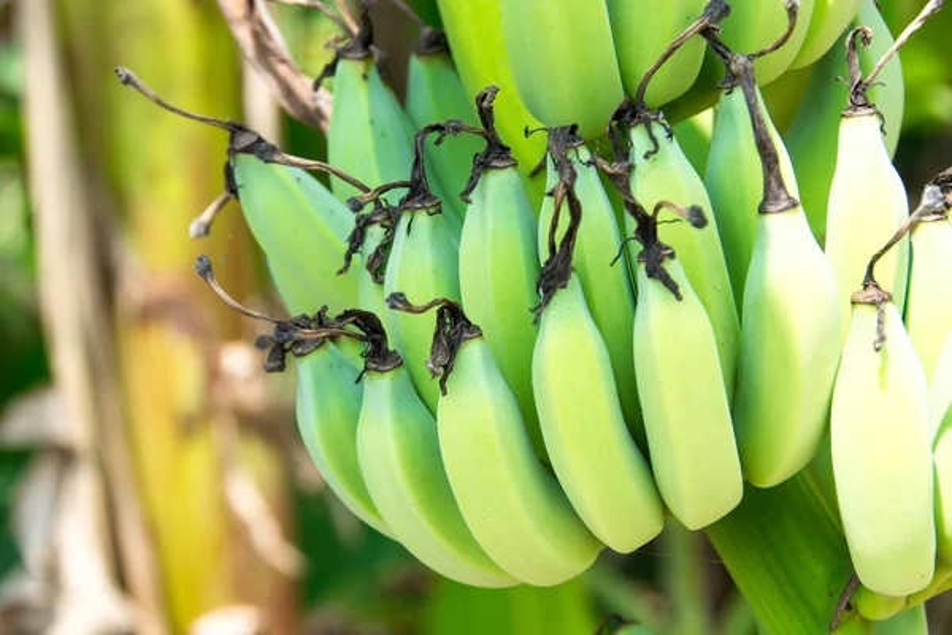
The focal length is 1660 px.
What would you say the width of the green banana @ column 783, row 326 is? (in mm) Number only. 35
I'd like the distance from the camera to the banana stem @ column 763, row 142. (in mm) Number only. 595
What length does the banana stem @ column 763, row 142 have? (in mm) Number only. 58
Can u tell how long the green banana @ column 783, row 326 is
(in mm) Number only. 153
